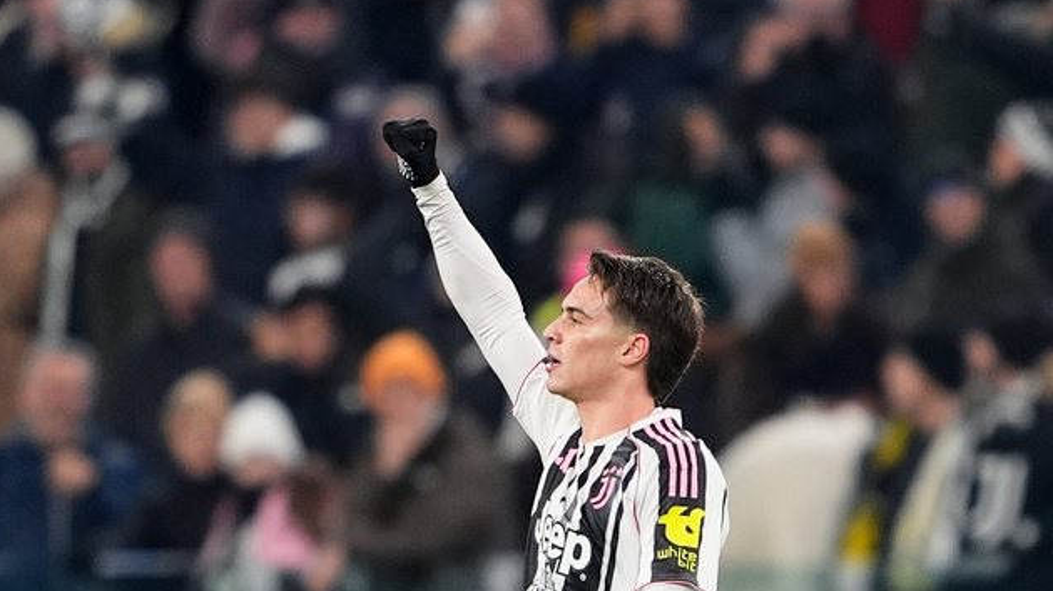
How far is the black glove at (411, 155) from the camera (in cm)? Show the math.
Edge pixels: (414, 118), (414, 188)
Physical span ≈ 11.8 cm
Span in pixels = 188 - 118 = 70 px
Focal length ≈ 18850 px
Depth = focal length * physical span / span in pixels = 18850 * 11.8 / 70 = 3177.6 cm
